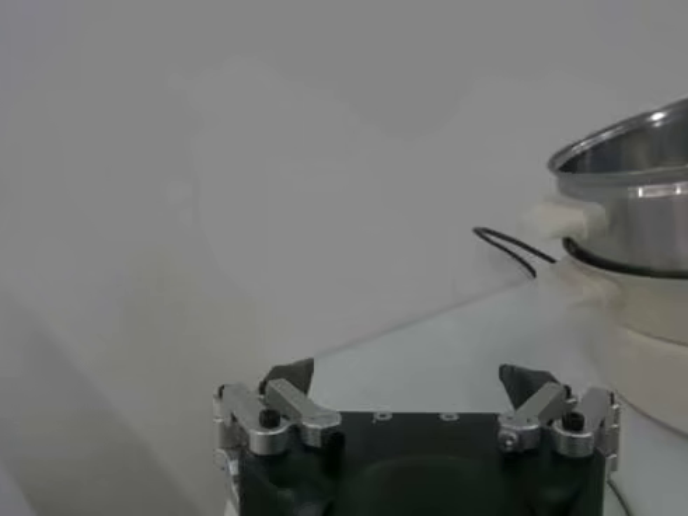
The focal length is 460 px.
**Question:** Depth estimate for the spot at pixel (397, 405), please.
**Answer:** 54.3 cm

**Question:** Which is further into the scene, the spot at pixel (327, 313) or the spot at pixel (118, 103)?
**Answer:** the spot at pixel (327, 313)

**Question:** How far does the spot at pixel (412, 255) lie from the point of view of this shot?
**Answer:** 68.3 cm

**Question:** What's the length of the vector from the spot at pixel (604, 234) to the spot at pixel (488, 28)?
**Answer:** 41.2 cm

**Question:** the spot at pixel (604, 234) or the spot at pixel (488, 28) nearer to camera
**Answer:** the spot at pixel (604, 234)

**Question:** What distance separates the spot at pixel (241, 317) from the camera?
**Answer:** 68.2 cm

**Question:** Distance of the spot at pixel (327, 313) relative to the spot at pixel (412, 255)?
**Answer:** 15.3 cm

